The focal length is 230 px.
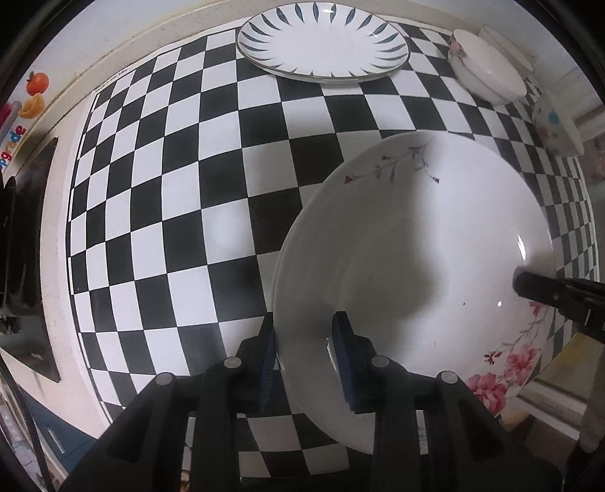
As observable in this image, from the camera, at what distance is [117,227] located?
0.19 metres

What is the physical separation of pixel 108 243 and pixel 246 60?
10.47 inches

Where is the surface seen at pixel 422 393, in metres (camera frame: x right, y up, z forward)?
(0.041, -0.048, 0.062)

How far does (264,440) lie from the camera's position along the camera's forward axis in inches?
6.64

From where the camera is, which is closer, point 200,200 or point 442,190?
point 442,190

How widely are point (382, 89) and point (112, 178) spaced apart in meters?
0.33

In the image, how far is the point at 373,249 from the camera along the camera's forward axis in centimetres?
14.3

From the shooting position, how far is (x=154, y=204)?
0.19 metres

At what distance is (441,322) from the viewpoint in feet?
0.49

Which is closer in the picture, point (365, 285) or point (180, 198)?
point (365, 285)

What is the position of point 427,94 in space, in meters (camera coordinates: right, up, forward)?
(0.145, 0.189, 0.197)

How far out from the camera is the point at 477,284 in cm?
14.4

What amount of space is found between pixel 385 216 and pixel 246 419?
0.677 feet

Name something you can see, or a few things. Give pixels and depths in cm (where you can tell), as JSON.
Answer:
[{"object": "floral plate", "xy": [416, 265], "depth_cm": 14.9}, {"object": "leaf-patterned plate", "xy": [321, 42]}, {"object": "checkered table", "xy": [170, 227], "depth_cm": 18.7}, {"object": "dotted bowl", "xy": [556, 125]}, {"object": "flowered bowl", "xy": [488, 68]}]

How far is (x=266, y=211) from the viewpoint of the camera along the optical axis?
186 millimetres

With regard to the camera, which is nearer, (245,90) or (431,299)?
(431,299)

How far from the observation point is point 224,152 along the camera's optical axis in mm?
191

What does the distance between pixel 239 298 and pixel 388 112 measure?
22.6 cm
